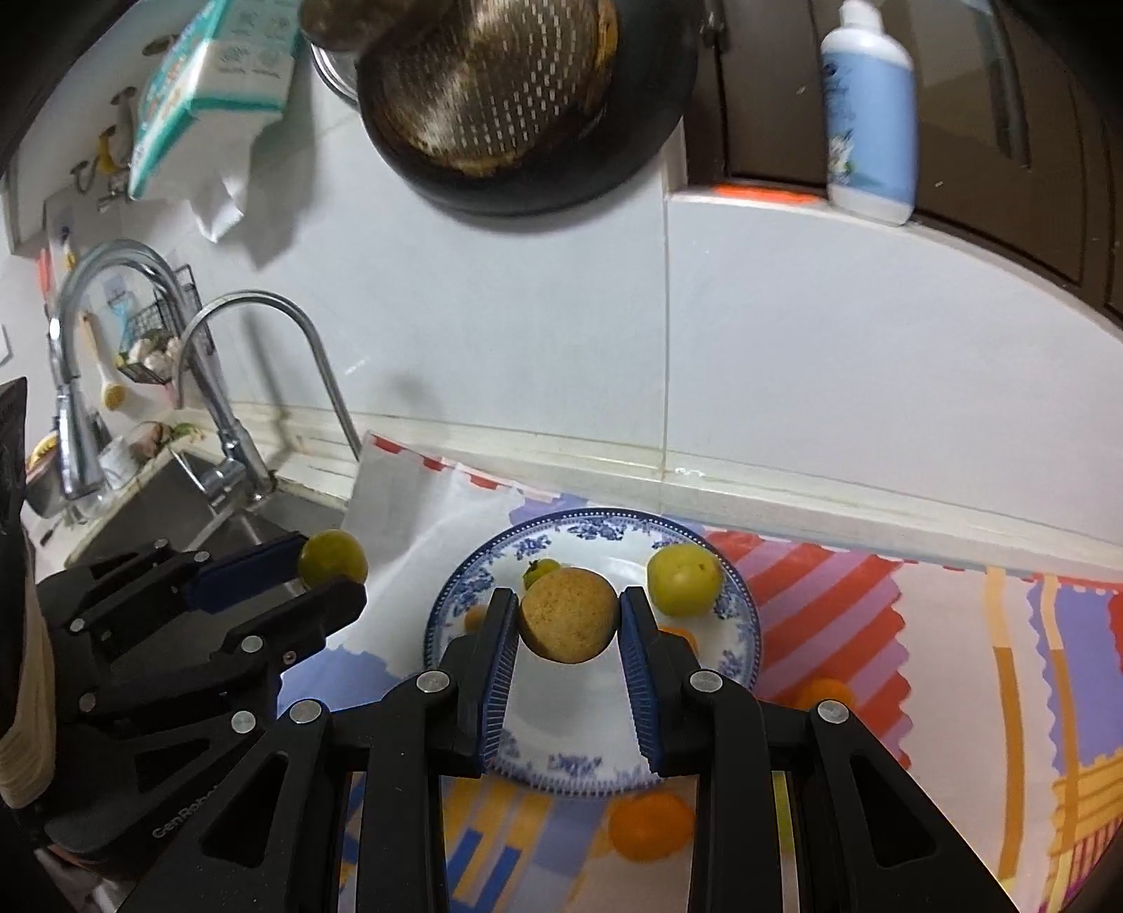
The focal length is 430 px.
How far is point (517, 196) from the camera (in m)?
0.21
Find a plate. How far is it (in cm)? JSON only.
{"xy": [562, 731], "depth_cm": 22.0}
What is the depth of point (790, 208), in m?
0.18
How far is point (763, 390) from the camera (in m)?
0.26
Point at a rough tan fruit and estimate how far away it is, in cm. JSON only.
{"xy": [568, 616], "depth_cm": 10.4}
